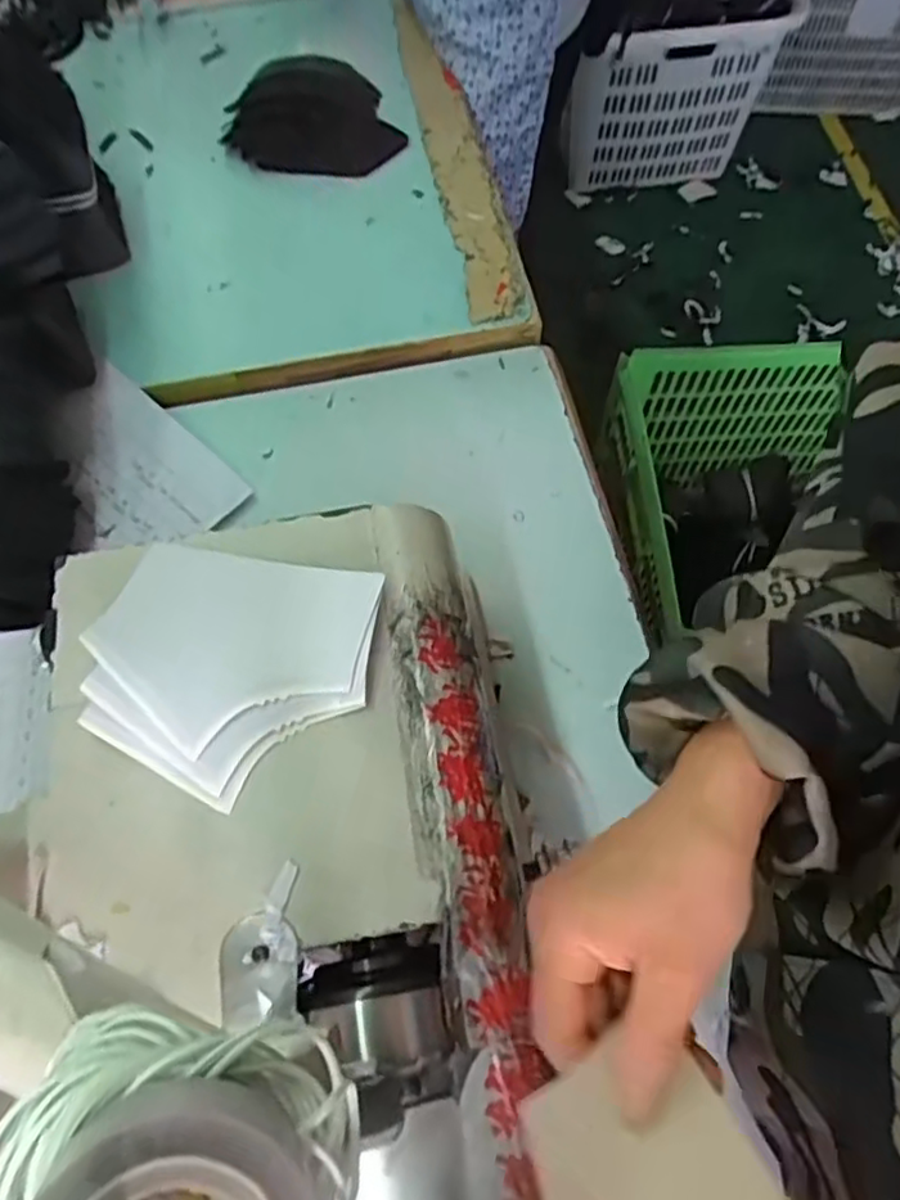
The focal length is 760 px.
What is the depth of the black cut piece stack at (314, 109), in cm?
77.6
